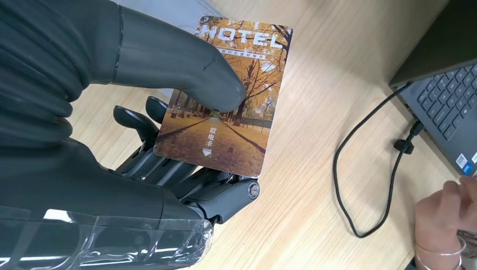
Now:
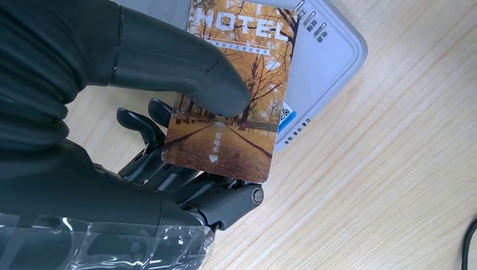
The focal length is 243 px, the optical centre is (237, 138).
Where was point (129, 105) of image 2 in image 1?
hidden
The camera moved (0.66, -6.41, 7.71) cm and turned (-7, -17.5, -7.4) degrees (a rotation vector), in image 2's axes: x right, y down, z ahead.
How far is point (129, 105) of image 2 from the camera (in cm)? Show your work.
In image 1: hidden, so can't triangulate
Depth ≈ 18.7 cm
